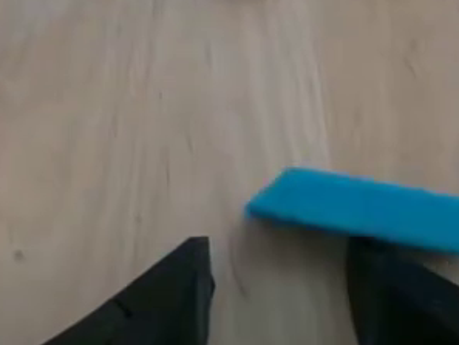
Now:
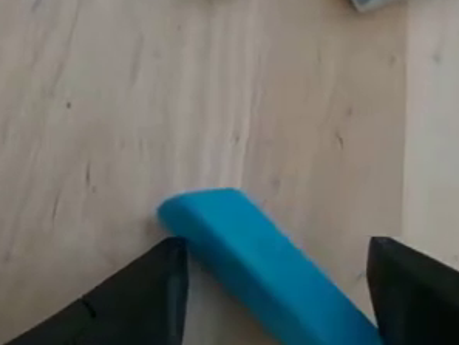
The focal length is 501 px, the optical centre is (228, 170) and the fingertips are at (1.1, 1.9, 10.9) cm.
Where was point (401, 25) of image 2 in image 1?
out of view
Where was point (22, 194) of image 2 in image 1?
[138, 167]
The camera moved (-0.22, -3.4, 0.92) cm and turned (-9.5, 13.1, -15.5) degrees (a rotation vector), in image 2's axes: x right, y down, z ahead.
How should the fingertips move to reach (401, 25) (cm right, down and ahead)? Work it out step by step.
Match in image 1: out of view, so can't triangulate
Depth by eye: about 15.8 cm
Right of the camera = (x - centre x) * depth / focal length = (401 - 228) * 15.8 / 501 = 5.5 cm
Down from the camera = (y - centre y) * depth / focal length = (25 - 170) * 15.8 / 501 = -4.6 cm
From the fingertips = (right, down, depth) - fingertips = (5.5, -4.6, 15.8) - (1.1, 1.9, 10.9) = (4.4, -6.5, 4.9) cm
Would closing now pinch that exact spot? no
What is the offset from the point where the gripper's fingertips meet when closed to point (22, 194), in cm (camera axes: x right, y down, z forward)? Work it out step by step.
Match in image 1: (138, 167)
Lens distortion: small
With the camera's turn undone = (138, 167) rotated by (9.5, -13.1, 15.5) degrees = (27, 38)
Disparity in y = 38 - 194 = -156 px
Pixels from centre = 38 - 170 = -132 px
Depth = (focal length * move down - pixels from centre * move ahead) / disparity = (501 * (-3.4) - (-132) * 0.92) / (-156) = (-1703.4 - (-121.44)) / (-156) = -1581.96 / (-156) = 10.1 cm
Right of the camera = (x - centre x) * depth / focal length = (22 - 228) * 10.1 / 501 = -4.2 cm
Down from the camera = (y - centre y) * depth / focal length = (194 - 170) * 10.1 / 501 = 0.5 cm
From the fingertips = (right, down, depth) - fingertips = (-4.2, 0.5, 10.1) - (1.1, 1.9, 10.9) = (-5.3, -1.4, -0.8) cm
Would closing now pinch that exact spot? no
